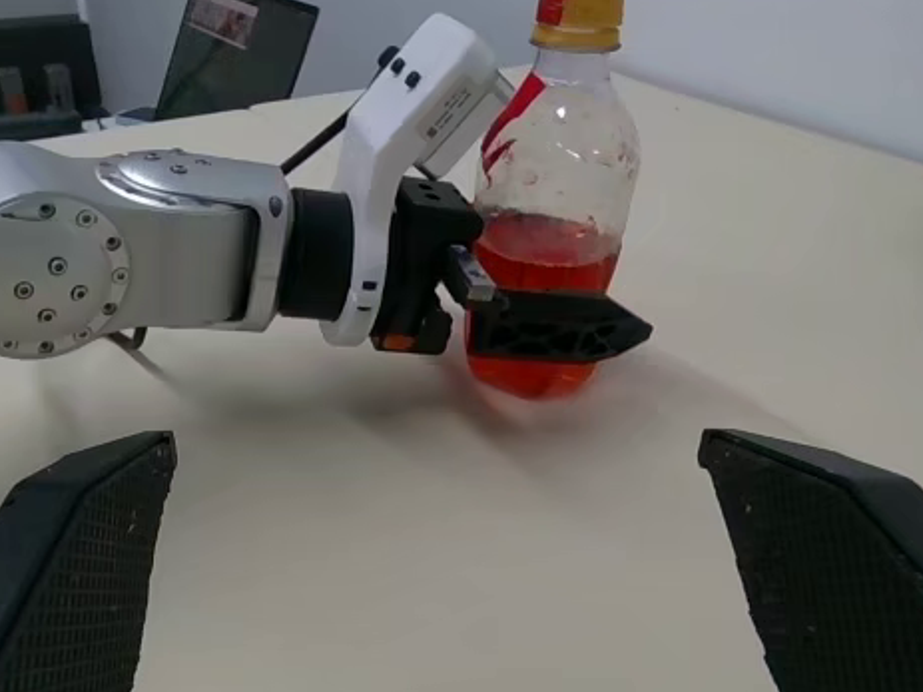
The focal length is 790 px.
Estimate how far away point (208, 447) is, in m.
0.318
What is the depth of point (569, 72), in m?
0.274
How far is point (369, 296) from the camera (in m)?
0.285
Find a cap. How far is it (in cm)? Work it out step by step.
Location: (581, 10)
Opposite edges: (536, 12), (621, 17)
Span in the image = √((621 - 536)² + (17 - 12)²) = 85 px
Actual span ≈ 2.9 cm
Distance = focal length × actual span / span in the image = 790 × 2.9 / 85 = 27.0 cm
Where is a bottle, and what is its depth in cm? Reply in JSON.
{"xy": [563, 150], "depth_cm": 27.9}
